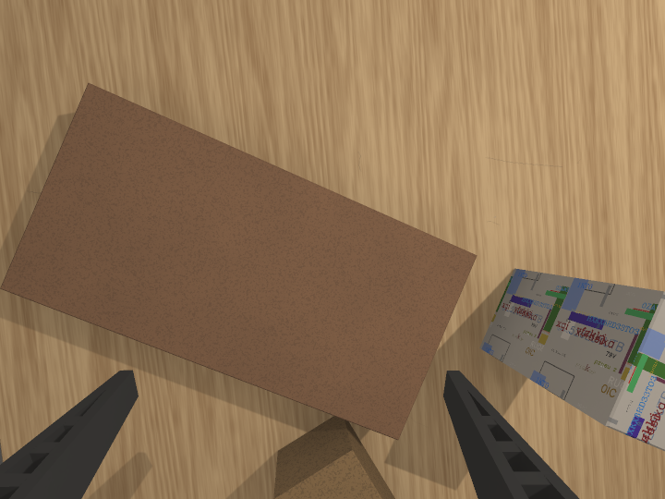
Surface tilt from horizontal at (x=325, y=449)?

90 deg

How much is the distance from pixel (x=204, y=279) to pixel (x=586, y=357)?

8.2 in

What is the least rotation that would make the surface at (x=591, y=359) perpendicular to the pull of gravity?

90 deg

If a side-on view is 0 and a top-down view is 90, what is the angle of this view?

84 deg

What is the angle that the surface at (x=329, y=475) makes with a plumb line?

90 deg

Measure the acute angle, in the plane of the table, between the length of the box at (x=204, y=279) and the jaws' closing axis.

23 deg

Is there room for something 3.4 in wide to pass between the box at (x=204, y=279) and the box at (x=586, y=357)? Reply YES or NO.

NO

